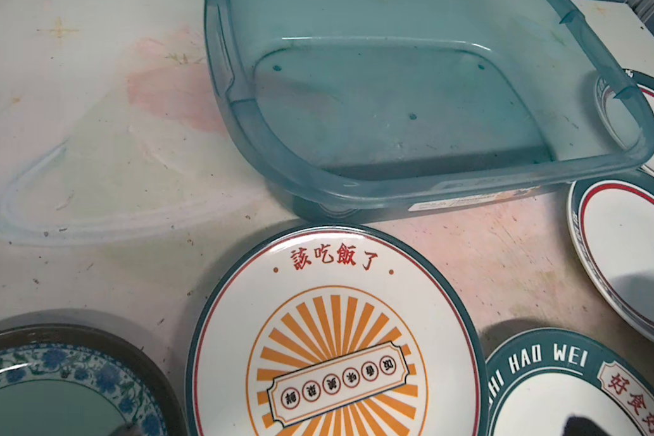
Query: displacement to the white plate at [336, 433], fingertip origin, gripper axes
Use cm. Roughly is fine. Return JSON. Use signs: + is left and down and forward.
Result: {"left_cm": 1, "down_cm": 15, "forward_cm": 10}
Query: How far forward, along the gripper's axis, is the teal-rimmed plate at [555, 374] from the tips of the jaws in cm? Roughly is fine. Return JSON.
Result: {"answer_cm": 15}
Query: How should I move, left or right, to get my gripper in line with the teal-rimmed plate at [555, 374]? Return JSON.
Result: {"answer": "right"}
